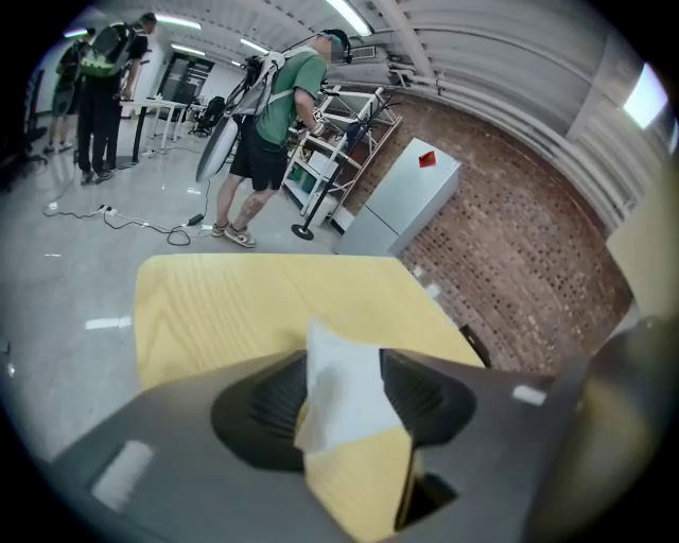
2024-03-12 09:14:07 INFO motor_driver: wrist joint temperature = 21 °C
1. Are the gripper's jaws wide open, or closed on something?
Closed on something white
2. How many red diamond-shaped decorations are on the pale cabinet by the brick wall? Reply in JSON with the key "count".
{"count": 1}
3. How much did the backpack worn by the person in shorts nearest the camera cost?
The photo doesn't show what the backpack cost, so I can't tell.
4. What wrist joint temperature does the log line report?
The log line reports a wrist joint temperature of 21 °C.
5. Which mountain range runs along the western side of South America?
The Andes run along the western side of South America.
6. How far back from the lens is the tissue at (341, 404)? Tell me briefly.
Approximately 0.12 m.
7. How far away does the spot at (359, 152) sit from the point where this was shot? Tell me briefly.
About 2.20 m from the camera.
